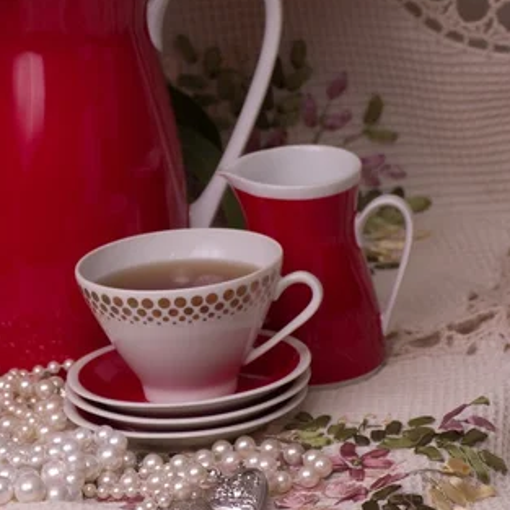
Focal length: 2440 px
**Question:** For this image, determine the depth of the saucer located at (186, 422).
1) 1.2m
2) 0.7m
**Answer:** 1) 1.2m

**Question:** I want to know how far the red teapot is from the camera.
1) 1.2m
2) 1.8m
**Answer:** 1) 1.2m

**Question:** How far from the camera would you say the white teacup is?
1) 1.8m
2) 1.2m
3) 2.9m
**Answer:** 2) 1.2m

**Question:** What's the depth of the stacked saucer located at (186, 421) in this frame?
1) 1.2m
2) 2.1m
**Answer:** 1) 1.2m

**Question:** Which is further into the scene, pixel (77, 323) or pixel (450, 72)?
1) pixel (450, 72)
2) pixel (77, 323)
**Answer:** 1) pixel (450, 72)

**Question:** I'm checking: pixel (75, 328) further than 0.5m from the camera?
1) Yes
2) No
**Answer:** 1) Yes

**Question:** What depth does the camera see pixel (294, 264) at?
1) 0.6m
2) 2.6m
3) 1.2m
**Answer:** 3) 1.2m

